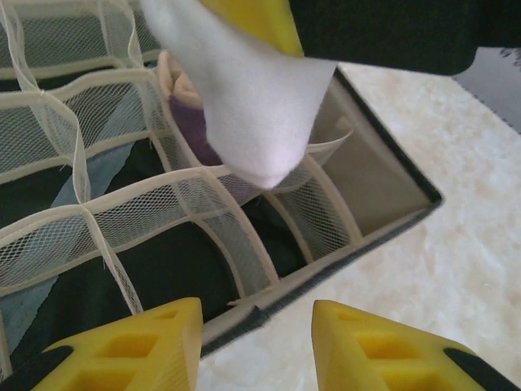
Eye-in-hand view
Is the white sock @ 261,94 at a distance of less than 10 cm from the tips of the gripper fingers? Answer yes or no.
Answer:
Yes
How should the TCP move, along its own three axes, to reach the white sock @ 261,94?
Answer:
0.1 cm to the right, 6.0 cm up, 1.7 cm forward
